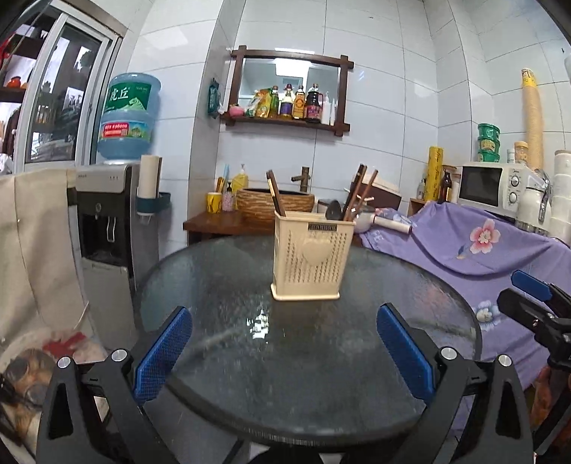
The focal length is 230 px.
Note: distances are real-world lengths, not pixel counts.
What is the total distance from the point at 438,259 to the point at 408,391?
30.45 inches

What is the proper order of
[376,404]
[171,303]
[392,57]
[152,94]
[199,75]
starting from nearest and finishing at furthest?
[376,404] → [171,303] → [152,94] → [199,75] → [392,57]

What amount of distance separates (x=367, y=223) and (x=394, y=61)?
1.26 m

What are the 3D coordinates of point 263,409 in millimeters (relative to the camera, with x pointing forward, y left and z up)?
(186, 23, -182)

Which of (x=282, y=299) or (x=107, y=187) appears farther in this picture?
(x=107, y=187)

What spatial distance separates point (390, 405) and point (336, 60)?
163.2 cm

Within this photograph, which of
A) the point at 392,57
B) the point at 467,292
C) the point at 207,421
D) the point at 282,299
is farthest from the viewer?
the point at 392,57

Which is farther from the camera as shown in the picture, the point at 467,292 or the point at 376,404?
the point at 467,292

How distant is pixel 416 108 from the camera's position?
125.7cm

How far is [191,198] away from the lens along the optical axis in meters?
1.04

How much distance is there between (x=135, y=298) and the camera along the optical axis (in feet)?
1.13

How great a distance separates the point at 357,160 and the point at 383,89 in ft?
1.86

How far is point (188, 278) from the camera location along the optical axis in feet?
1.50

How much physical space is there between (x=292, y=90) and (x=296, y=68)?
20.4cm

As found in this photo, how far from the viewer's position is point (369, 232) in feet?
3.33

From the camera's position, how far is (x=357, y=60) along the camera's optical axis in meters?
1.18

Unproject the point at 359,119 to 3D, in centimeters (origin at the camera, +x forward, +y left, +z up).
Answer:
(129.1, -47.0, 71.7)

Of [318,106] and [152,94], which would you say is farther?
[318,106]

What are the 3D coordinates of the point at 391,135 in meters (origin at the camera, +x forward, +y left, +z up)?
(1.311, -0.691, 0.640)

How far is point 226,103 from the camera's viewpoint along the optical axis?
124.2cm

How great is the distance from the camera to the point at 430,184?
1.21m

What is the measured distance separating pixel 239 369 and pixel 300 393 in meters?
0.08

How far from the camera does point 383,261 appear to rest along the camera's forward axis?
70.4 centimetres
